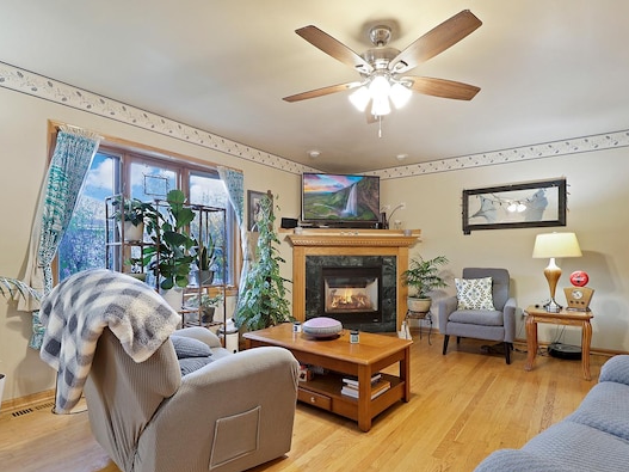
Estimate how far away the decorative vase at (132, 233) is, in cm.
296.5
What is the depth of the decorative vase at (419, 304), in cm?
455.1
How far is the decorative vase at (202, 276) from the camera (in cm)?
339.3
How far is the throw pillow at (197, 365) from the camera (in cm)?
194.0
